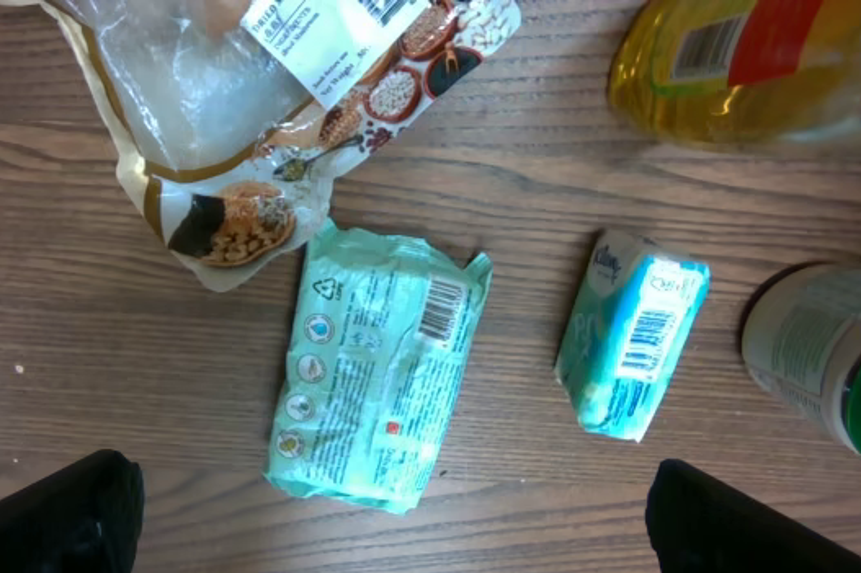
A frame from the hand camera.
Input: in this photo, which way does the snack bag near (255, 92) have to slide to end up at the yellow bottle: right or left?
Output: right
Input: is the mint-green pack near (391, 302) left or right of the snack bag near (255, 92) in this picture?
Output: right
Input: Moving 0.05 meters along the pointing direction, do the gripper's fingertips overshoot the snack bag near (255, 92)?
Output: no
Input: From the gripper's fingertips, is the barcode label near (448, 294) farther than 0.08 meters away in a straight line?
Output: yes
Input: To reach where the barcode label sits, must the yellow bottle move closer to the camera or farther from the camera?
Output: farther
Input: Hey, in this wrist-cam shot, is the snack bag near (255, 92) down or up from the mint-green pack?
Output: up
Input: Will the fingertips stop short of the mint-green pack if the gripper is pushed forward 0.2 meters?
Output: no
